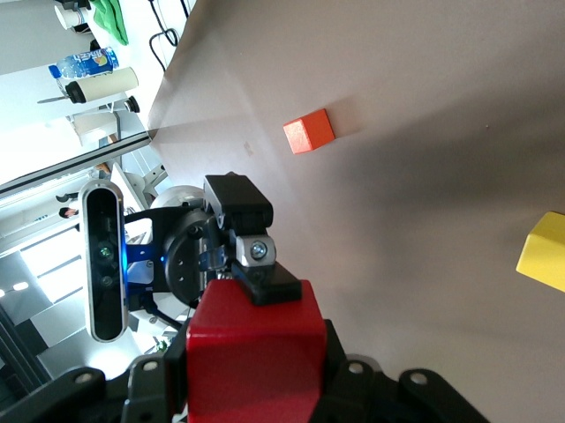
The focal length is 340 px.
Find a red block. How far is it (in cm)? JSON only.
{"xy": [256, 357], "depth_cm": 12.1}
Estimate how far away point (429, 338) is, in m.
0.559
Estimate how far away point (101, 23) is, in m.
1.002
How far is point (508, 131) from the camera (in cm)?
32.9
